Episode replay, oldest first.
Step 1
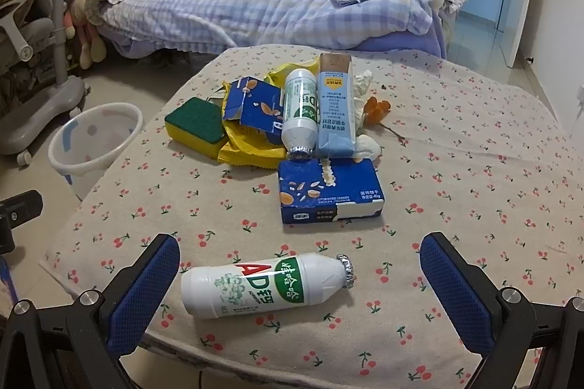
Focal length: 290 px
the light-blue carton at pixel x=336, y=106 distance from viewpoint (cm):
28.4
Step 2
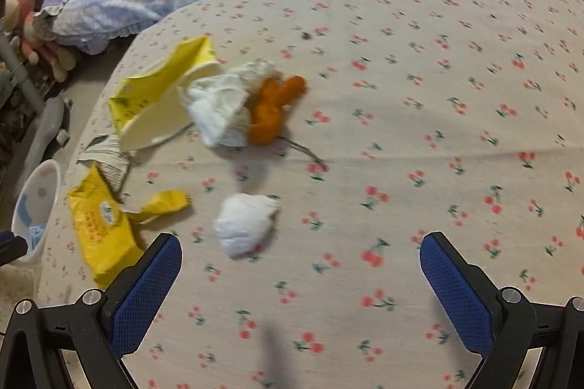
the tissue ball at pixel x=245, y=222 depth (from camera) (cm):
17.0
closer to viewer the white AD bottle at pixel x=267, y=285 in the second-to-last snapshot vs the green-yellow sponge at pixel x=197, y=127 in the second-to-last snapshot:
white AD bottle
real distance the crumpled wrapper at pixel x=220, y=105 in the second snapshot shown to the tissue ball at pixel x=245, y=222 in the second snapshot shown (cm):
7.7
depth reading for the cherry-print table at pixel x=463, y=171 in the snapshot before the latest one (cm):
31.3
